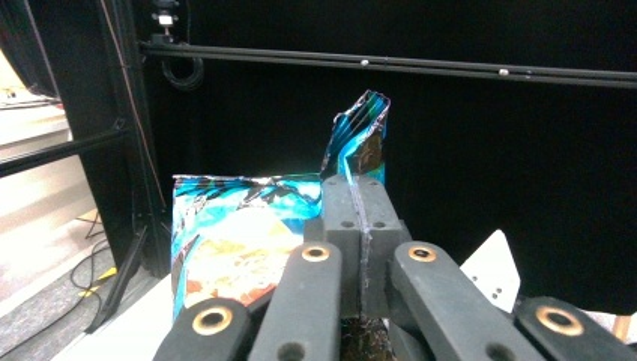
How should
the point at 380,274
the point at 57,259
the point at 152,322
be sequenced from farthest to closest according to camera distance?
the point at 57,259
the point at 152,322
the point at 380,274

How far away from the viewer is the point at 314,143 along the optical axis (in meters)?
1.298

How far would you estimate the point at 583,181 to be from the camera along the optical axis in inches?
43.12

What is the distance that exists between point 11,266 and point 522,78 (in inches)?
90.59

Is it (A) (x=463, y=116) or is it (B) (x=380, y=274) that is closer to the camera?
(B) (x=380, y=274)

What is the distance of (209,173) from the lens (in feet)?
4.894

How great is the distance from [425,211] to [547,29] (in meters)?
0.705

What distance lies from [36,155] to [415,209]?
1.292 m

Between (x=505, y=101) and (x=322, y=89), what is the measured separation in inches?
24.40

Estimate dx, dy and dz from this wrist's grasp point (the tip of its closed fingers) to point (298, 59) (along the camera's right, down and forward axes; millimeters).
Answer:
(-81, -429, 1019)

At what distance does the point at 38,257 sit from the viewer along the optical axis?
163.9cm

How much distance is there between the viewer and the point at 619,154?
1037 millimetres

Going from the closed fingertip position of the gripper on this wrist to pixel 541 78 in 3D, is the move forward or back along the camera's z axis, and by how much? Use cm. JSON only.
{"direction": "forward", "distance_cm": 84.7}

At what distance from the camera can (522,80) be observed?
3.198 feet

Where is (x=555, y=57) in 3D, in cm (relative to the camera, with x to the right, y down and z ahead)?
(72.2, -37.6, 98.8)

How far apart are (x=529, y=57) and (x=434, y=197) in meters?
0.551

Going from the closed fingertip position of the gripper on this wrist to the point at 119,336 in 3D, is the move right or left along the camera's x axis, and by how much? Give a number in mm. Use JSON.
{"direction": "left", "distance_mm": 320}

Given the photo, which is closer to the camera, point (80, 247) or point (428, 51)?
point (428, 51)

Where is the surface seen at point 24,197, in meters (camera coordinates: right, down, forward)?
(-1.252, 0.072, 1.377)

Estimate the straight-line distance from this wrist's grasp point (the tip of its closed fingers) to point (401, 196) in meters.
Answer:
1.215

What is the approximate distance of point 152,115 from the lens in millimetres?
1328

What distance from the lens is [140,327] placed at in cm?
51.9

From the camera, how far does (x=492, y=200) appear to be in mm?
1199

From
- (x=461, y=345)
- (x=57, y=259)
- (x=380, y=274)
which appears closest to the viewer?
(x=461, y=345)

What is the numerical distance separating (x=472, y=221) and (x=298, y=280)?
52.65 inches

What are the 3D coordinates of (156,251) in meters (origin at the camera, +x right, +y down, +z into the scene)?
(-0.740, 0.325, 1.484)
